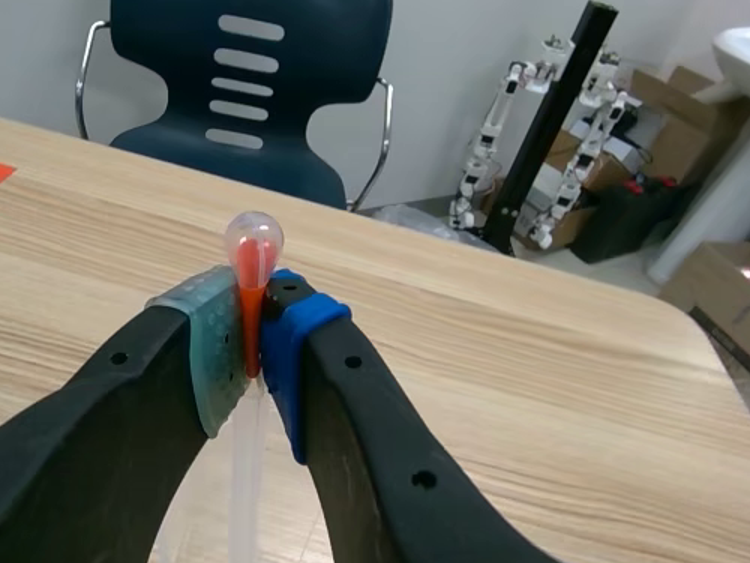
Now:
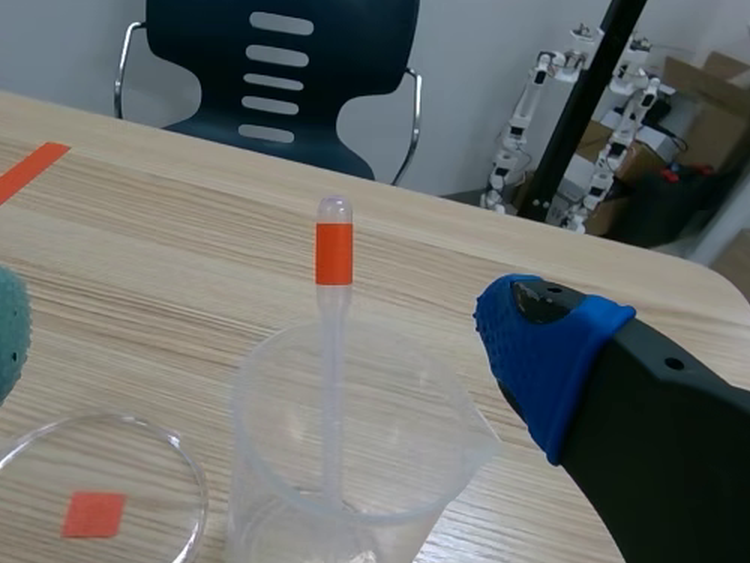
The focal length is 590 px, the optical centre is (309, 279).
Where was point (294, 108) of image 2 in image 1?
[263, 114]
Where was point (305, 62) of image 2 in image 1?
[275, 67]
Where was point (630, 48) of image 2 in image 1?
[600, 62]
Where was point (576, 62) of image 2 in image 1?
[547, 73]
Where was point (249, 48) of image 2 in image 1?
[218, 52]
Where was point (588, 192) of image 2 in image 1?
[556, 202]
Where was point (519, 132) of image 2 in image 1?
[490, 141]
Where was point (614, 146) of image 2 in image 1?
[582, 157]
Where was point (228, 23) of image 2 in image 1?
[196, 25]
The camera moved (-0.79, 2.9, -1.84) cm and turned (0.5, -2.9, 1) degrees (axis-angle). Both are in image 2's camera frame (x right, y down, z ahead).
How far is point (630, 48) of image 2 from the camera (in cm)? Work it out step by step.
In image 1: (600, 62)
Lens distortion: small
With the camera's turn undone = (600, 62) rotated by (-0.5, 2.9, -1) degrees = (633, 57)
Shift in y = 57 - 48 = 9 px, too small to triangulate
Depth ≈ 153.3 cm
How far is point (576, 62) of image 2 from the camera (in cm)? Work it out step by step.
In image 1: (547, 73)
Lens distortion: small
With the camera's turn undone = (547, 73) rotated by (-0.5, 2.9, -1) degrees = (578, 70)
Shift in y = 70 - 62 = 8 px, too small to triangulate
Depth ≈ 157.2 cm
